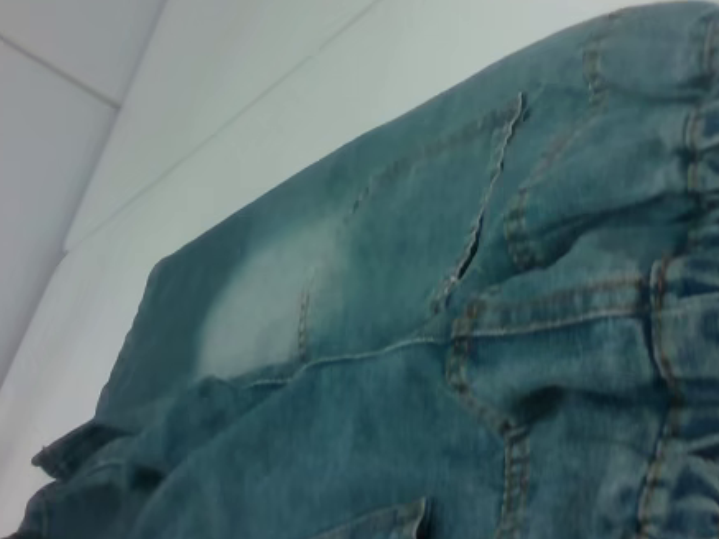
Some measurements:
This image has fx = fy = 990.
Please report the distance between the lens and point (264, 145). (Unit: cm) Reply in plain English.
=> Along the camera's viewing axis, point (264, 145) is 65.0 cm out.
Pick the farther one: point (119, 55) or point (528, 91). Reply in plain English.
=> Seen from the camera, of point (119, 55) and point (528, 91) the further one is point (119, 55).
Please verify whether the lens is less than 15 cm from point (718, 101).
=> no
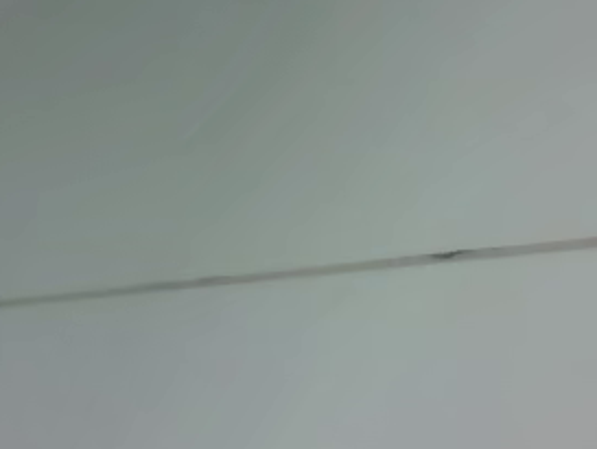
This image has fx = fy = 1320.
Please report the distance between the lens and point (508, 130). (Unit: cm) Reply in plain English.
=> Along the camera's viewing axis, point (508, 130) is 52.1 cm out.
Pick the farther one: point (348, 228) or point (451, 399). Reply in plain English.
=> Seen from the camera, of point (348, 228) and point (451, 399) the further one is point (348, 228).
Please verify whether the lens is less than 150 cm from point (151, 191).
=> yes
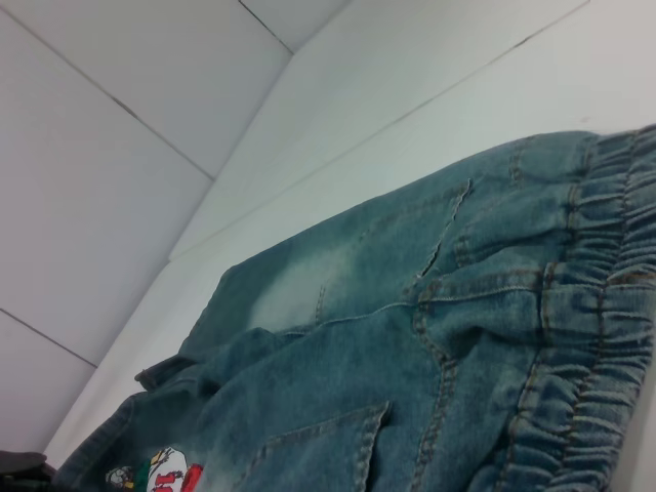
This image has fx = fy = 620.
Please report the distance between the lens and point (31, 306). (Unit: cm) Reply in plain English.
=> Along the camera's viewing axis, point (31, 306) is 90.7 cm out.
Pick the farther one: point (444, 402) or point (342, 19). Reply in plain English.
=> Seen from the camera, of point (444, 402) and point (342, 19) the further one is point (342, 19).
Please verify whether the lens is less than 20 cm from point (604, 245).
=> no
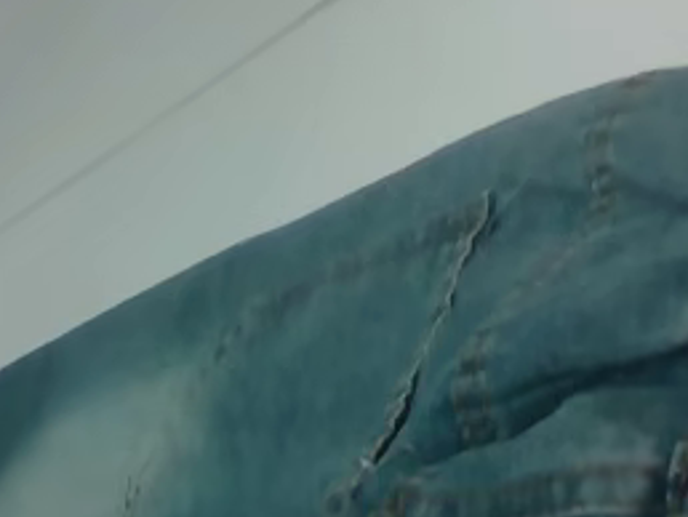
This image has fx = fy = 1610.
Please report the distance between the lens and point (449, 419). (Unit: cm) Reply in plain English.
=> Along the camera's viewing axis, point (449, 419) is 37.1 cm out.
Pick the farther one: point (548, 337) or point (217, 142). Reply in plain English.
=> Seen from the camera, of point (548, 337) and point (217, 142) the further one is point (217, 142).
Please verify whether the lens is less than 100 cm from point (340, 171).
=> yes
